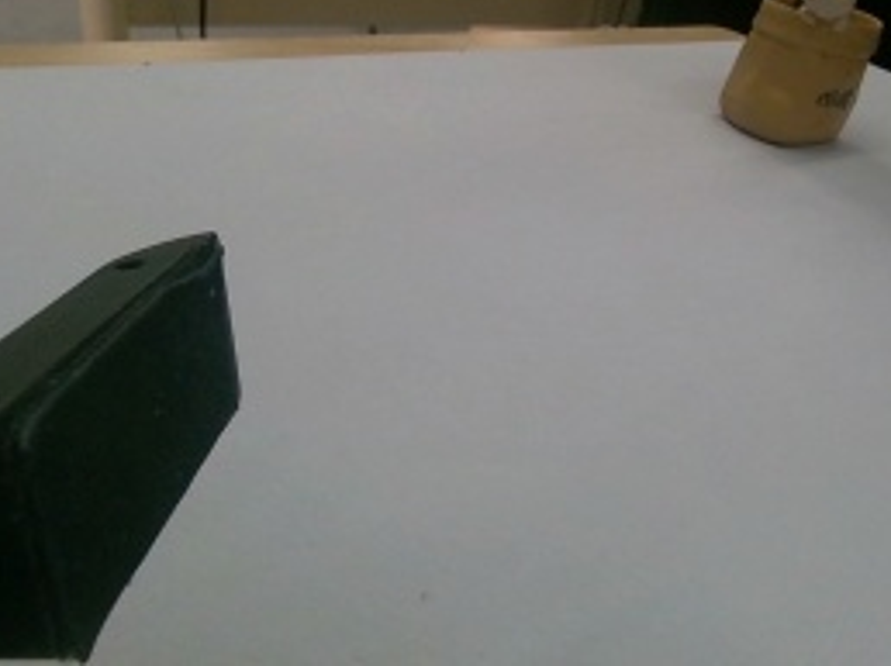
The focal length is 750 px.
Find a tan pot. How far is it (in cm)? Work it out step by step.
Position in the image: (785, 101)
Endpoints: (771, 139), (818, 20)
Apparent size = sqrt((818 - 771)**2 + (139 - 20)**2) = 128 px
Actual size ~ 7.2 cm
Depth = focal length * actual size / apparent size = 750 * 7.2 / 128 = 42.2 cm
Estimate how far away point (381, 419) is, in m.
0.213
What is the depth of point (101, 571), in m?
0.065
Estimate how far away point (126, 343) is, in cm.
7.0
